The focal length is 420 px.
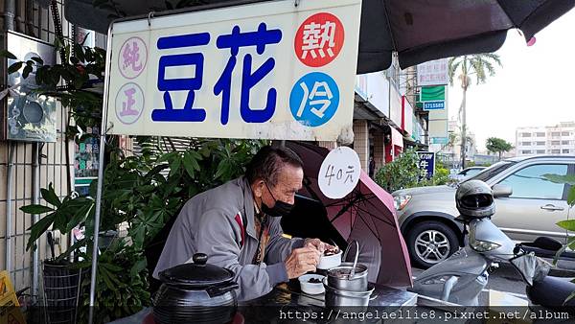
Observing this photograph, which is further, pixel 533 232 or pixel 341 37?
pixel 533 232

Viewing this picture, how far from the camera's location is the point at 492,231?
3.30 meters

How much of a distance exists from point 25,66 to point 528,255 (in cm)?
385

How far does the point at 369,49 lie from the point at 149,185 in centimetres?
210

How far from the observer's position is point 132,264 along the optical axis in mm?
3166

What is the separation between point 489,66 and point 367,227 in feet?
128

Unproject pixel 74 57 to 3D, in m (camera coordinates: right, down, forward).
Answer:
(-1.62, -0.79, 3.21)

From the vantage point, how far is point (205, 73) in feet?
6.42

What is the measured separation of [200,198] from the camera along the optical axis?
240 centimetres

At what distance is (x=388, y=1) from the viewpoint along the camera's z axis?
10.1ft

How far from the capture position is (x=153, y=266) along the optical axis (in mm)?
2695

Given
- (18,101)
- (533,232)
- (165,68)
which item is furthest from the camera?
(533,232)

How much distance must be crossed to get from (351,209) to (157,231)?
135 cm

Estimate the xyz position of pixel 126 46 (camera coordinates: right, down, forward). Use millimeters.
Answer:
(-834, -596, 2186)

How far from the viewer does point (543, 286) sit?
287 cm

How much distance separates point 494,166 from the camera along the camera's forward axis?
734 centimetres

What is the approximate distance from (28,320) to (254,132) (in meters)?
2.67

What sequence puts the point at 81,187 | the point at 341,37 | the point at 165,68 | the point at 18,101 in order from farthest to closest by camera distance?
the point at 81,187, the point at 18,101, the point at 165,68, the point at 341,37

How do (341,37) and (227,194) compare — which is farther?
(227,194)

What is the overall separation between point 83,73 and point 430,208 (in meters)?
5.67

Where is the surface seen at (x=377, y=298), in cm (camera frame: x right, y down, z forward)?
(49, 75, 233)

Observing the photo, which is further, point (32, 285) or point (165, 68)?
point (32, 285)

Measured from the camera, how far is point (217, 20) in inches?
77.2
